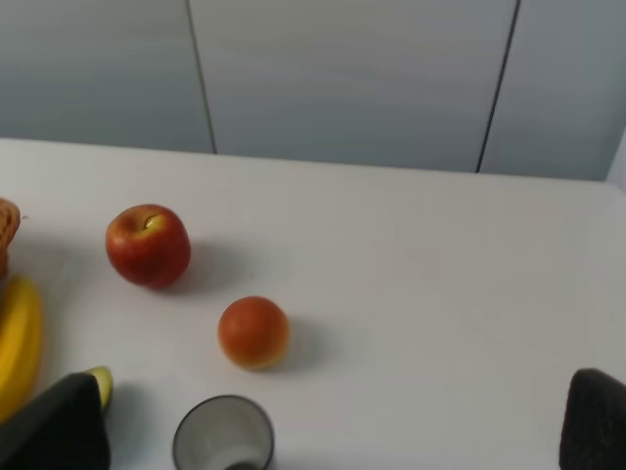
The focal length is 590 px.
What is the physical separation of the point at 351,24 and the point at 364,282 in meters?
0.310

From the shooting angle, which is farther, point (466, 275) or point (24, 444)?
point (466, 275)

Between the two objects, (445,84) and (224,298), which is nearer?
(224,298)

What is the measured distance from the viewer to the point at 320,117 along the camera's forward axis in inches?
31.79

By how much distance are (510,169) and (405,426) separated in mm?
447

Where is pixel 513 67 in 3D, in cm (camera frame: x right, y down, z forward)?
(23.2, -19.8, 70.6)

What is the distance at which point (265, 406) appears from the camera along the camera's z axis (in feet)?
1.699

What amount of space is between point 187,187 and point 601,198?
473 mm

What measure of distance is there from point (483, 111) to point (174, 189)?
39.6 centimetres

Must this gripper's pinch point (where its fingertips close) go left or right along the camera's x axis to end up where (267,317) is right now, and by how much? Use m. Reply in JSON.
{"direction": "left", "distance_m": 0.044}

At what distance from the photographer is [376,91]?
762 millimetres

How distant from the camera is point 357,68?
74.2cm

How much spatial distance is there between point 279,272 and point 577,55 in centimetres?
41.9

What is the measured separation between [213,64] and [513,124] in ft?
1.284

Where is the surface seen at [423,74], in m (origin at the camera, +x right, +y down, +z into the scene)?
(0.132, -0.197, 0.733)

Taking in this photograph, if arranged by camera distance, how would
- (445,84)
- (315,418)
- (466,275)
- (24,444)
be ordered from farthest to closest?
(445,84) > (466,275) > (315,418) > (24,444)

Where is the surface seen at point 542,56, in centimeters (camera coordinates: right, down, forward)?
(26.0, -20.6, 69.0)

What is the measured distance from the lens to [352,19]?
2.286 feet

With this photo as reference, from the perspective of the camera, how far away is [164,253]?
560mm

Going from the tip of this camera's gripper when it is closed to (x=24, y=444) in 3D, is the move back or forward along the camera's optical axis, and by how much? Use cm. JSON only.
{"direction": "back", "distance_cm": 3.1}

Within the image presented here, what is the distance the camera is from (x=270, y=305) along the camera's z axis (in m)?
0.532

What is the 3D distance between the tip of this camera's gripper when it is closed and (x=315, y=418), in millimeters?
411

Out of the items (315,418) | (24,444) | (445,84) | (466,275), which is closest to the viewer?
(24,444)

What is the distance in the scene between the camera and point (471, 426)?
1.668ft

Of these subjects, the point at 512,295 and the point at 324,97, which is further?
the point at 324,97

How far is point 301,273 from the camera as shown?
61.1cm

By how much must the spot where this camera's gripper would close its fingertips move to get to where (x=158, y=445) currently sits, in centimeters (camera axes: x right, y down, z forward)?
(-13.1, 14.2, 37.5)
